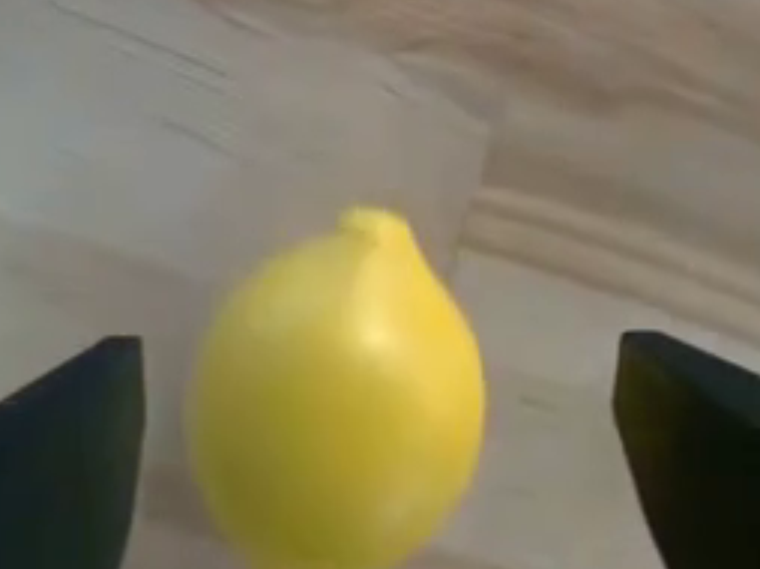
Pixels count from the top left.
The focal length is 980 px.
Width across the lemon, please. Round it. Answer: About 2 inches.
